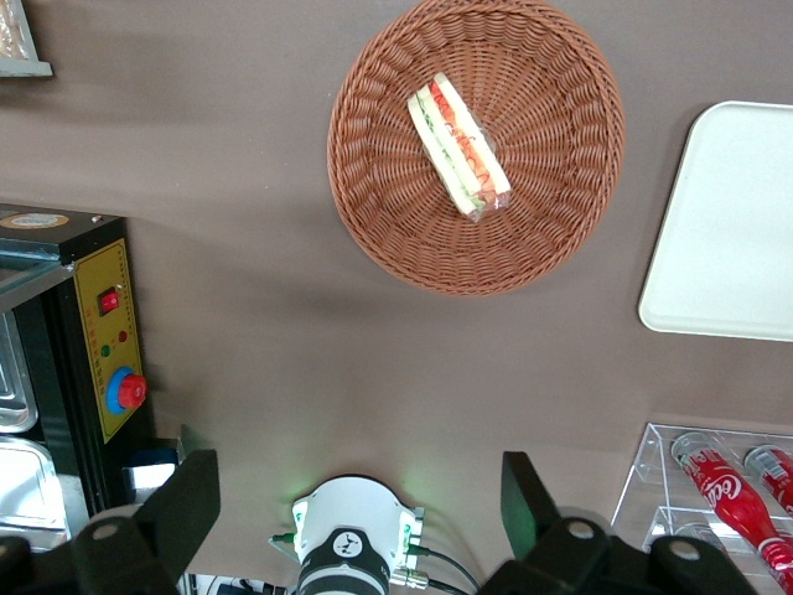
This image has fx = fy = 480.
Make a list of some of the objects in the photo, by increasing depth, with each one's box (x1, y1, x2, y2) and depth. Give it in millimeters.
wrapped sandwich: [408, 73, 510, 222]; 432 mm
brown wicker basket: [328, 0, 624, 295]; 491 mm
red soda bottle: [672, 433, 793, 573]; 552 mm
white tray: [639, 102, 793, 341]; 565 mm
clear plastic bin: [612, 423, 793, 594]; 714 mm

